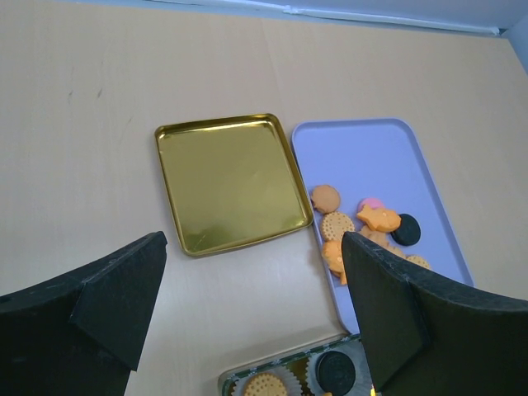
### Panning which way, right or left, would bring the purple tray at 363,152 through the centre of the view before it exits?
Right

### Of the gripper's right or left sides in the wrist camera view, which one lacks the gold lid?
Right

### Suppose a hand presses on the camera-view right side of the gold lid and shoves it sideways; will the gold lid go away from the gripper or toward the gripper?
Away from the gripper

